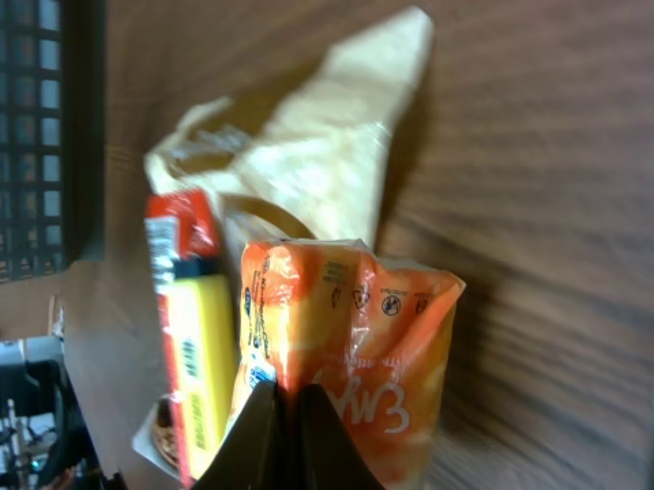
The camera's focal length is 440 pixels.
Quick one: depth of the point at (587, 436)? About 108 millimetres
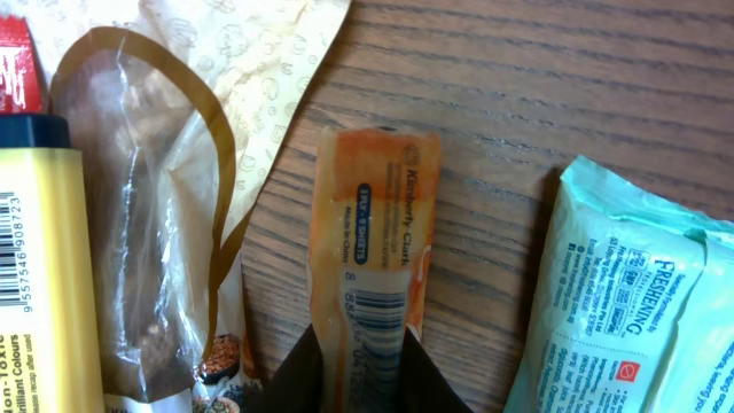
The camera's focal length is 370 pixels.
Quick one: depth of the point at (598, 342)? About 91 millimetres
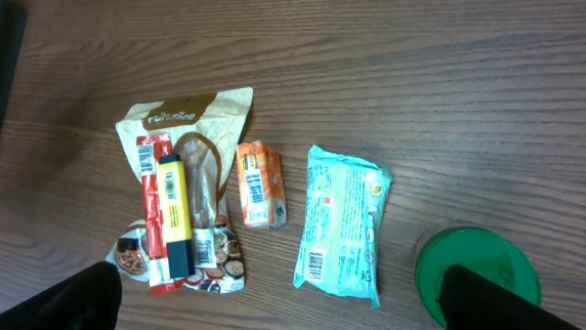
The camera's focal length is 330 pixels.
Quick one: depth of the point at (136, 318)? About 374 millimetres
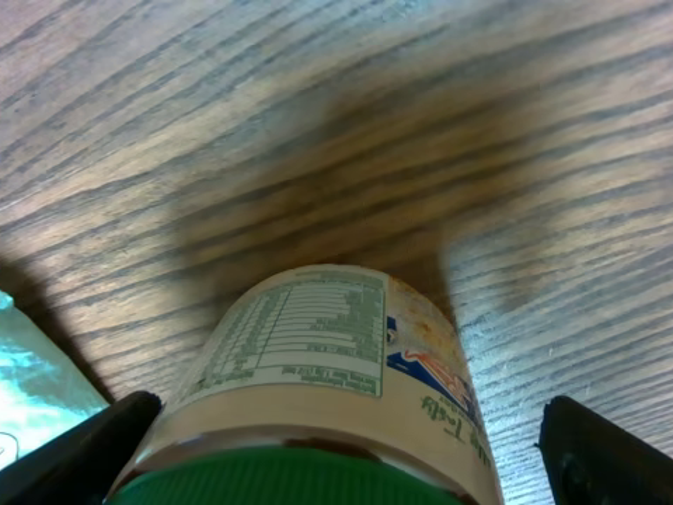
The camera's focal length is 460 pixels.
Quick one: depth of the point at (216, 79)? About 101 millimetres
